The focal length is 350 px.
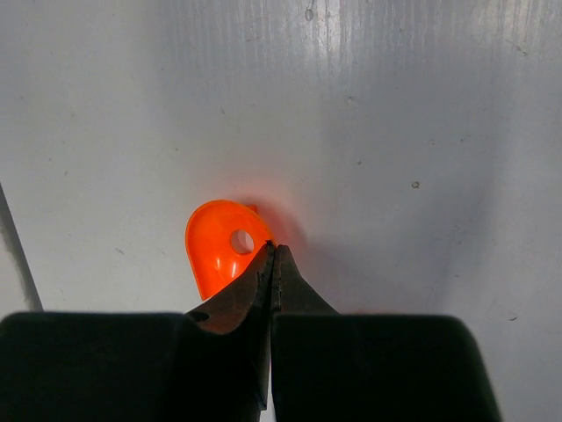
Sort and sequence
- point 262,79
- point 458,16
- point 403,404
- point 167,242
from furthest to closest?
1. point 167,242
2. point 262,79
3. point 458,16
4. point 403,404

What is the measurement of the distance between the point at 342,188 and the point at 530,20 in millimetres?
79

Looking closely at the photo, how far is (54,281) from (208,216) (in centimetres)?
18.0

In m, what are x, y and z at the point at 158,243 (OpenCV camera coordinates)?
(-0.075, 0.020, 0.198)

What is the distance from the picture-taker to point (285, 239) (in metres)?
0.161

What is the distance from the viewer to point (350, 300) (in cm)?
15.8

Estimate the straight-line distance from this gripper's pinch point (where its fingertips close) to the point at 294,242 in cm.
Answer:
1.4

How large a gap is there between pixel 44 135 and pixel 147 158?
82 millimetres

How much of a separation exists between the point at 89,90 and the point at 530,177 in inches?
8.03

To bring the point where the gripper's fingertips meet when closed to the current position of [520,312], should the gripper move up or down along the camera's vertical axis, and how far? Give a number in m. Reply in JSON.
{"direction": "down", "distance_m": 0.021}

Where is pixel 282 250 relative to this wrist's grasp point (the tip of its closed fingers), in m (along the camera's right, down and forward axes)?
(0.003, -0.002, -0.014)

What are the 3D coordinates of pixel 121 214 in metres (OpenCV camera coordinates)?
(-0.098, 0.003, 0.202)

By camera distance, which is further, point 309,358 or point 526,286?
point 526,286

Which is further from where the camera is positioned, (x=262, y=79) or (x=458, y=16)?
(x=262, y=79)

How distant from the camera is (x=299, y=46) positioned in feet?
0.425

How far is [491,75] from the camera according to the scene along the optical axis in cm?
10.8

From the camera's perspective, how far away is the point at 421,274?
0.140m

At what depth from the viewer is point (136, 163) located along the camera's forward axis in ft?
0.603

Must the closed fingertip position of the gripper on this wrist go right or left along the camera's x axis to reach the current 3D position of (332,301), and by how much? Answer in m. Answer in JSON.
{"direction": "right", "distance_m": 0.026}

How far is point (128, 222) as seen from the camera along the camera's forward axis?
0.202m

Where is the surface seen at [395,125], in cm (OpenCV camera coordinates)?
(3.9, -3.0, 12.5)

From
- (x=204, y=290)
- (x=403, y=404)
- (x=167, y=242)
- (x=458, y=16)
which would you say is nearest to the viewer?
(x=403, y=404)

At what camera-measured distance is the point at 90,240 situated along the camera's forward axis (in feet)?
0.733

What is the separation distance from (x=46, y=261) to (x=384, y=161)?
256mm

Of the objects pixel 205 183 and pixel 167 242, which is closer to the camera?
pixel 205 183

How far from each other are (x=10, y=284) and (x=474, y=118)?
1.147ft

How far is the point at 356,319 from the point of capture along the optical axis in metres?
0.033
